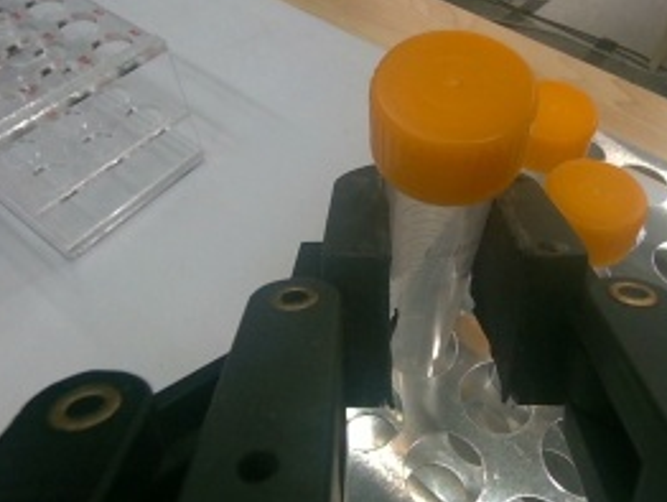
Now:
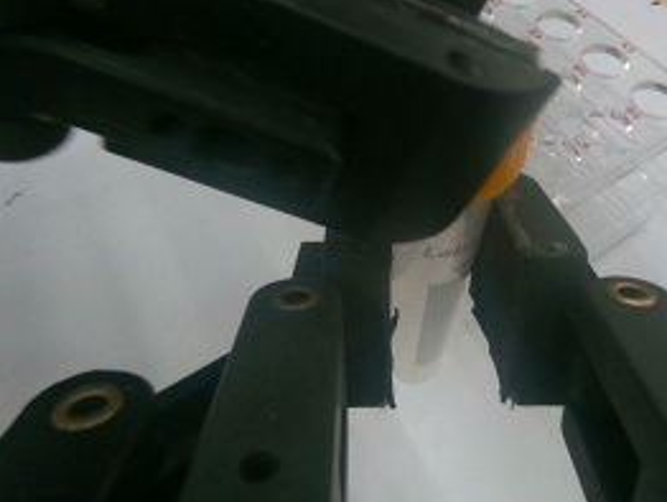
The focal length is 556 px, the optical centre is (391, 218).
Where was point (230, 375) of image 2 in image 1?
on the gripper
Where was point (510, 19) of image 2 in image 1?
[1, 9]
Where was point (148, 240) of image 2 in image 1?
out of view
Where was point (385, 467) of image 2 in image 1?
out of view
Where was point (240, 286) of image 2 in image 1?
out of view
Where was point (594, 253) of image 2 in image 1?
[155, 191]
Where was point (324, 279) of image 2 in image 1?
on the gripper
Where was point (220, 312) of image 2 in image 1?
out of view
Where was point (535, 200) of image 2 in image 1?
on the gripper
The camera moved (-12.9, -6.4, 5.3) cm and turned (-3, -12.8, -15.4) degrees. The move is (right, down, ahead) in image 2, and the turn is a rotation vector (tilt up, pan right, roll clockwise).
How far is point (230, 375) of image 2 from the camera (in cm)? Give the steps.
Same point in image 1: it moves with the camera, so can't triangulate
Depth ~ 6.7 cm
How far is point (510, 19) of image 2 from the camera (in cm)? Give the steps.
Same point in image 1: (1, 9)
Lens distortion: small
Without the rotation = (1, 9) rotated by (3, 12.8, 15.4) degrees = (220, -73)
Parallax in x = 220 - 510 = -290 px
Pixels from centre = 220 - 391 = -171 px
Depth = (focal length * move right - pixels from centre * move ahead) / parallax = (556 * (-12.9) - (-171) * 5.3) / (-290) = (-7172.4 - (-906.3)) / (-290) = -6266.1 / (-290) = 21.6 cm
